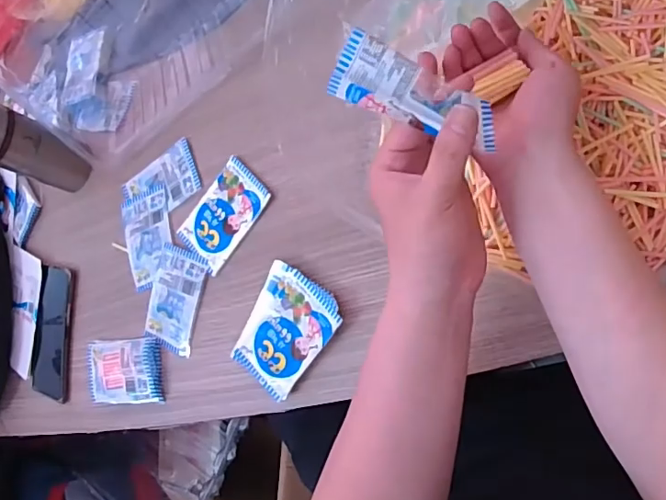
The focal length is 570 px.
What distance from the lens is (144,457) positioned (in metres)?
0.99

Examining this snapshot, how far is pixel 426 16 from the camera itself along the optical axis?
48.0 cm

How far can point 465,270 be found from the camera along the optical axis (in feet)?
1.12

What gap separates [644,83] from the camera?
386 millimetres

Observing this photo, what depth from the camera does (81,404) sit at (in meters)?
0.62

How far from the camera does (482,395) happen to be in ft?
1.81

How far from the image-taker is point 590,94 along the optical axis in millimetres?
419

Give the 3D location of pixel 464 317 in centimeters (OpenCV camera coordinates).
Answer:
(8.2, 4.3, 35.3)

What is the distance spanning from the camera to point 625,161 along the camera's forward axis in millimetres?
409

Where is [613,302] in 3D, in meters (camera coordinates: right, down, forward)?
(0.167, 0.034, 0.313)

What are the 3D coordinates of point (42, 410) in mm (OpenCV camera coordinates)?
(-387, 203, 640)

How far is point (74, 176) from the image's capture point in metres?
0.67
